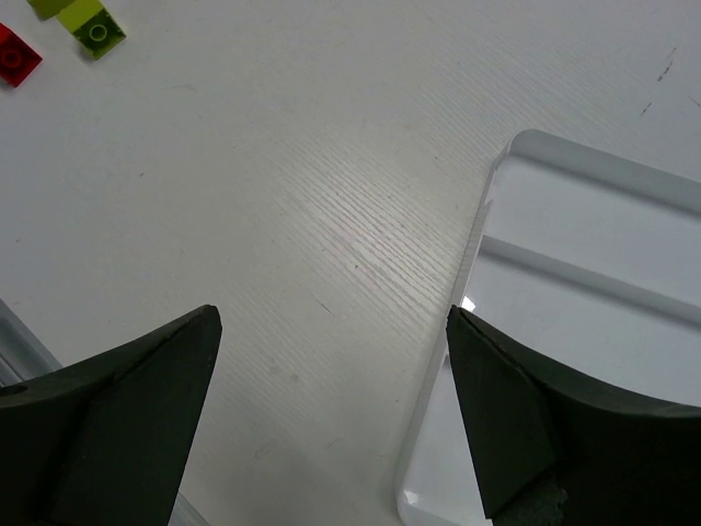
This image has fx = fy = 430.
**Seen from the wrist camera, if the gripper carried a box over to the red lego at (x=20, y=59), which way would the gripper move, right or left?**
left

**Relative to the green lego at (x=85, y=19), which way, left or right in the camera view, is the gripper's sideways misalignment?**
right

